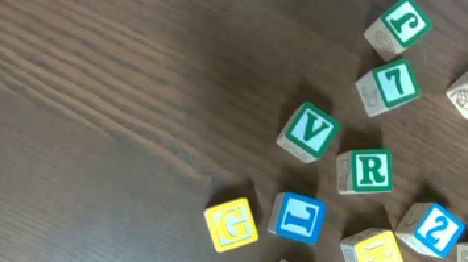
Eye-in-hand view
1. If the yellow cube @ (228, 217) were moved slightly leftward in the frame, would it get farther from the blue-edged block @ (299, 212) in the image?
yes
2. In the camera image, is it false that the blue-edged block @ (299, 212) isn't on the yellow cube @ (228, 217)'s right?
yes
